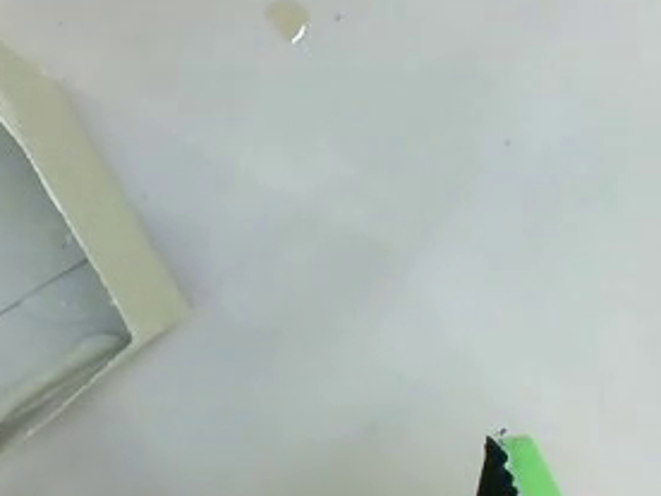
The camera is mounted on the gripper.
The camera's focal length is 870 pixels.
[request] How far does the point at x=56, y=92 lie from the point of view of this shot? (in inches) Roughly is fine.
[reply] Maybe 9 in.
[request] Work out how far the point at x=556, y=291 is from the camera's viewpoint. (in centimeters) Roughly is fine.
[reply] The camera is 24 cm from the point at x=556, y=291.
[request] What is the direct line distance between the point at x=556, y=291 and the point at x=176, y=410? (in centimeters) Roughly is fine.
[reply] 11 cm or so.
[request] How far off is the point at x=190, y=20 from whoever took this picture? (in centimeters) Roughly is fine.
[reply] The point at x=190, y=20 sits about 24 cm away.
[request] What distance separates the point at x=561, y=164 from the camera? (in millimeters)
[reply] It's roughly 244 mm from the lens.
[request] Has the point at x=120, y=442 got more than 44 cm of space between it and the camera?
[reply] No.
